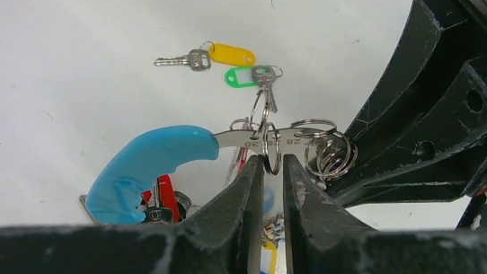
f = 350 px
[request] If the gripper's fingertips can travel only 300 mm, is the yellow-tagged silver key seen at <209, 56> out of reach? Write 1 for yes and 0 for no.
[reply] 0
[request] Is the gripper currently left of the green-tagged key seen at <254, 78>? Write 1 for yes and 0 for no.
[reply] 0
